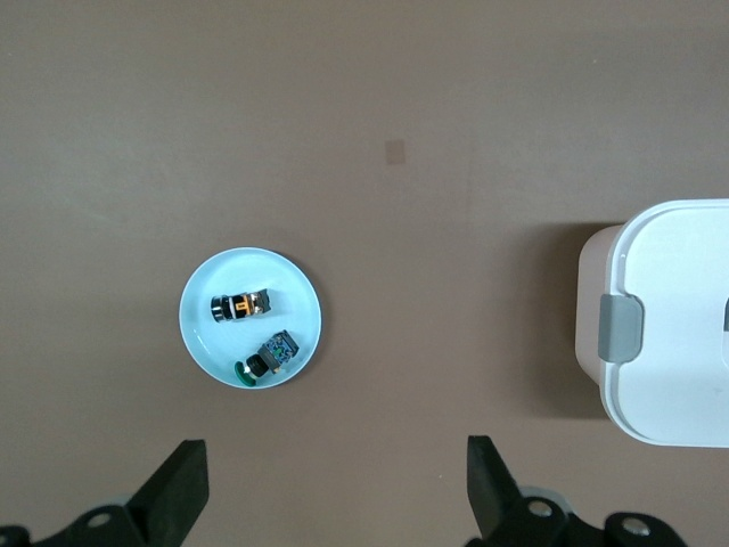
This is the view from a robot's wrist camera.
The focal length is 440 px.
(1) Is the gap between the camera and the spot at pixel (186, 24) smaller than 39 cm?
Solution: no
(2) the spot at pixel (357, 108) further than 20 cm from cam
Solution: yes
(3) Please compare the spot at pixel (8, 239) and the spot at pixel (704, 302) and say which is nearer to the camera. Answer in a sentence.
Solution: Of the spot at pixel (8, 239) and the spot at pixel (704, 302), the camera is closer to the spot at pixel (704, 302).
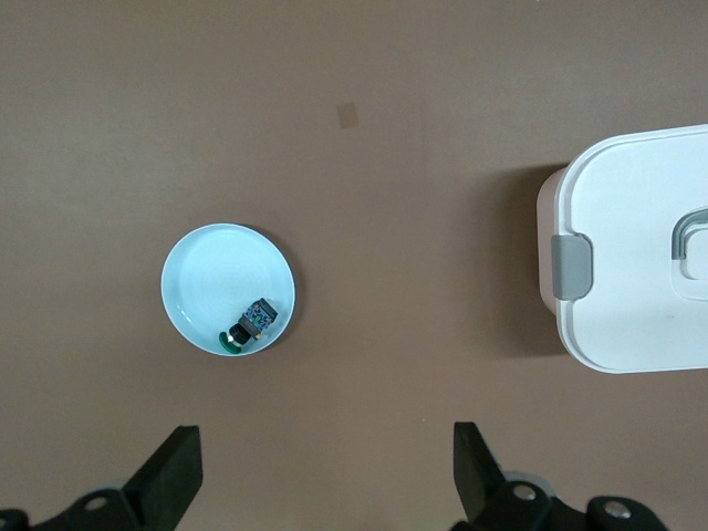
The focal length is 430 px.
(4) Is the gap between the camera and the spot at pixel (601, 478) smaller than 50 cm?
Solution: no
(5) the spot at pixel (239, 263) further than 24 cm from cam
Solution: yes
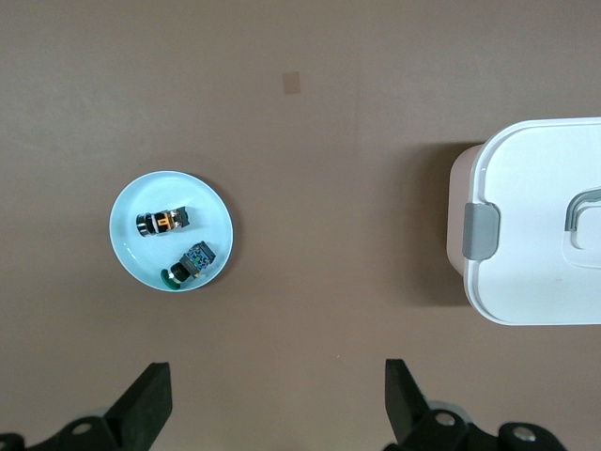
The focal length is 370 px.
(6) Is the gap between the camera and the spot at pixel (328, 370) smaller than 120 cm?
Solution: yes
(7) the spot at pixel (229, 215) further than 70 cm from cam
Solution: no
